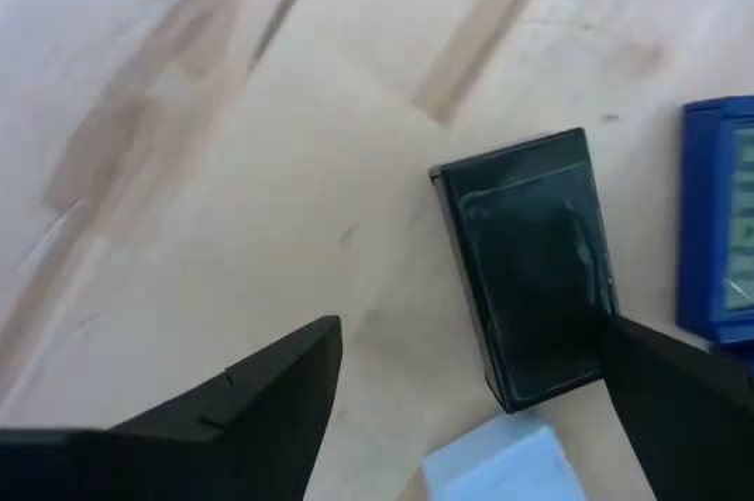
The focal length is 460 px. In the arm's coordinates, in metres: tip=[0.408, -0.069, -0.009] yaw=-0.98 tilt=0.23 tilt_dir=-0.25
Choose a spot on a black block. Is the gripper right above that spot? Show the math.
Black block: at (530, 287)
Spot straight below the gripper: (473, 331)
Offset right in the image ≈ 0.010 m
Offset up in the image ≈ 0.014 m
Image right, in the arm's axes = (cos(yaw), sin(yaw)) = (cos(-0.98), sin(-0.98)) = (0.557, -0.830)
Image up, in the arm's axes = (-sin(yaw), cos(yaw)) = (0.830, 0.557)
Move = offset right × image right + offset up × image up = 0.010 × (0.557, -0.830) + 0.014 × (0.830, 0.557) = (0.017, -0.001) m
Goal = tip + move = (0.408, -0.069) + (0.017, -0.001) = (0.425, -0.070) m
Distance to move = √(0.017² + (-0.001)²) = 0.017 m
Lined up (within 0.02 m)? 0.017 < 0.02, so yes
